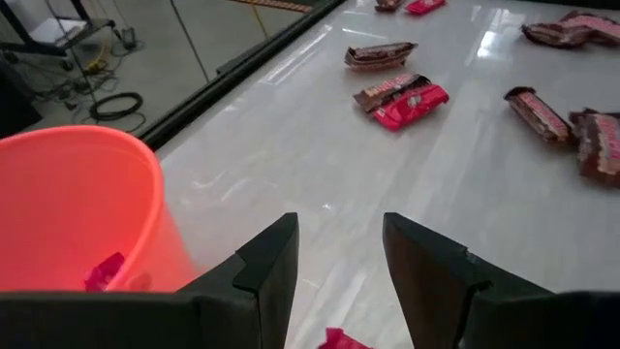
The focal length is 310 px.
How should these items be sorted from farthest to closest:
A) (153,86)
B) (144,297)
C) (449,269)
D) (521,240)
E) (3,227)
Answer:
(153,86) → (521,240) → (3,227) → (449,269) → (144,297)

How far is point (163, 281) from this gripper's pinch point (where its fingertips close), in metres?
0.101

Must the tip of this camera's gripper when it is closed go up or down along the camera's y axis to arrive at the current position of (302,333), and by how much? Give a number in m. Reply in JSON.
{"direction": "down", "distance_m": 0.087}

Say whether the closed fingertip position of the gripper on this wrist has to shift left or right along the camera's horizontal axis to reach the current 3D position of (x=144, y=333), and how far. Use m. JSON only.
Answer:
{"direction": "left", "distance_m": 0.029}

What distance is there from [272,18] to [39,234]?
2982 millimetres

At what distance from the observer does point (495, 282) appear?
6.1 centimetres

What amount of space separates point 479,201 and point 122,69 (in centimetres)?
279.3

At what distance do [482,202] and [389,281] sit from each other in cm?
11.4

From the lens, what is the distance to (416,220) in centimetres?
26.5

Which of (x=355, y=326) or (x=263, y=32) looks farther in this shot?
(x=263, y=32)

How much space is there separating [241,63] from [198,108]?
10.1 centimetres

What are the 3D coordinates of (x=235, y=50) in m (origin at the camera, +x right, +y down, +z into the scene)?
(-0.598, -0.990, 2.434)

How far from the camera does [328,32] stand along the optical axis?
0.514 m

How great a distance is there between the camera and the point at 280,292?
0.251ft

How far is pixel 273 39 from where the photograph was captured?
0.486 metres

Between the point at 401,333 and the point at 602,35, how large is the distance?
50.2 centimetres

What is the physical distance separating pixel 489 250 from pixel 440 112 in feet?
0.574

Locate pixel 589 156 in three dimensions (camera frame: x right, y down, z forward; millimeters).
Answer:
(246, -19, 276)

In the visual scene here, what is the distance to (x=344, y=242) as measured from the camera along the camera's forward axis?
0.256 metres

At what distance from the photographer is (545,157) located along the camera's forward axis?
11.86 inches

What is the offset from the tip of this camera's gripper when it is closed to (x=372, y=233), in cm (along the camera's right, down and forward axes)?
(3.9, 2.6, 15.1)

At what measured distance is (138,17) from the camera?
10.015ft

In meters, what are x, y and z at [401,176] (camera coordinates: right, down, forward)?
(0.084, -0.001, 0.299)

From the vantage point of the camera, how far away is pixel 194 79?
221.0cm

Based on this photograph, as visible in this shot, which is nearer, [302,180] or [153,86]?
[302,180]

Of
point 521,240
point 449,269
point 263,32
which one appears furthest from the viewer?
point 263,32

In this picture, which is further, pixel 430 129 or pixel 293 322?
pixel 430 129
